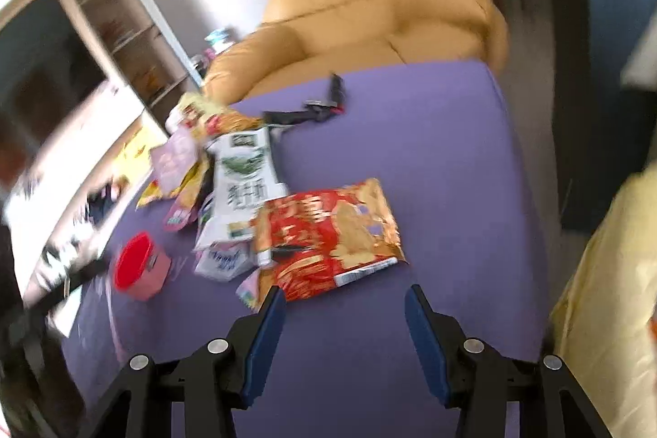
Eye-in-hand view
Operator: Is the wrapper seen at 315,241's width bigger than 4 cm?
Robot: Yes.
